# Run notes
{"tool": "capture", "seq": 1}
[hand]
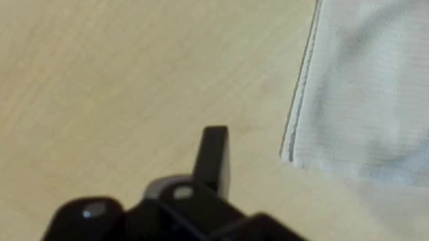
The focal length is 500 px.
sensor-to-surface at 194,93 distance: 0.45 m.
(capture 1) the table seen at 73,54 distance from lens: 0.44 m.
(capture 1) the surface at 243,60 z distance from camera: 0.44 m.
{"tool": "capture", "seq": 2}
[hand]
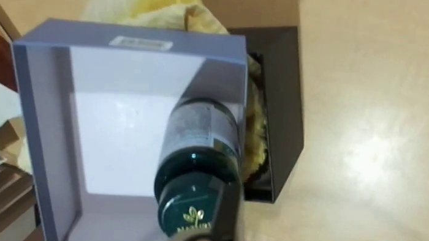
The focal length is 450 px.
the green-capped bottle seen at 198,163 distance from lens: 0.25 m.
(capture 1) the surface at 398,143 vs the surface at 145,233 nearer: The surface at 145,233.
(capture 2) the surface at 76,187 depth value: 0.35 m.
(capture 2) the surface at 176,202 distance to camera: 0.23 m.
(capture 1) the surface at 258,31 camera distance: 0.43 m.
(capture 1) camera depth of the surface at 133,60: 0.44 m.
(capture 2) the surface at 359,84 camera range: 0.40 m.
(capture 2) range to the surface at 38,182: 0.30 m.
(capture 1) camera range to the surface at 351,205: 0.49 m.
